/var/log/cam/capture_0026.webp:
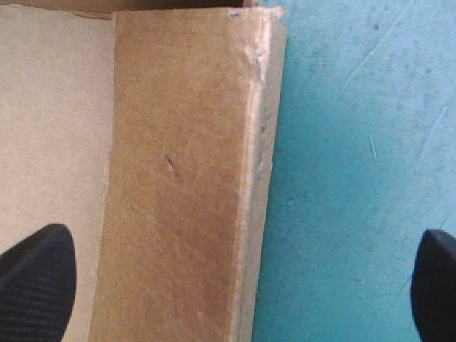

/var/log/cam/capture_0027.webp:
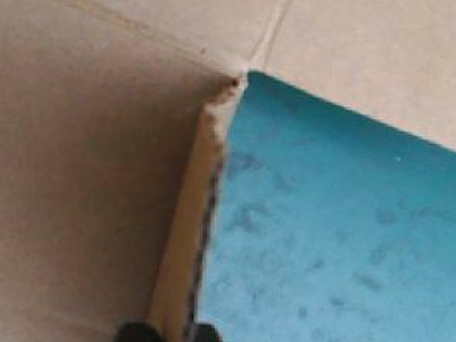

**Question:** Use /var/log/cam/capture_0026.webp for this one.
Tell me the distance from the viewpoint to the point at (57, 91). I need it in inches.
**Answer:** ~10.1 in

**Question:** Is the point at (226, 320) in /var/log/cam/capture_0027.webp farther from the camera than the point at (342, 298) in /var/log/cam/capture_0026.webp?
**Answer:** no

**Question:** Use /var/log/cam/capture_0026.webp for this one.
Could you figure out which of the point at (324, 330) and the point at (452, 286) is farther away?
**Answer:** the point at (324, 330)

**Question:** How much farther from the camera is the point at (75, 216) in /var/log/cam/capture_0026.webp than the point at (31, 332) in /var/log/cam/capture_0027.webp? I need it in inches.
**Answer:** 3.3 in

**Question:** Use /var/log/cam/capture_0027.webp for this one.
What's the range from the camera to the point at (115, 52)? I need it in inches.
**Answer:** ~7.2 in

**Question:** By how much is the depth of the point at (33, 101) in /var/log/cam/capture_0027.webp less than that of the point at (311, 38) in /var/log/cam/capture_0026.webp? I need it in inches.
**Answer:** 2.3 in

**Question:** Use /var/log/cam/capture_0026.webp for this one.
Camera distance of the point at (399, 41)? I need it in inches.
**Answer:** ~8.9 in

